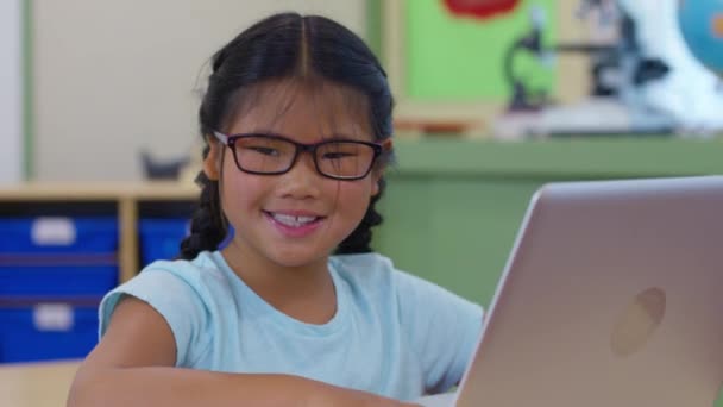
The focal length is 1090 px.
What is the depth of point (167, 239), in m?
2.896
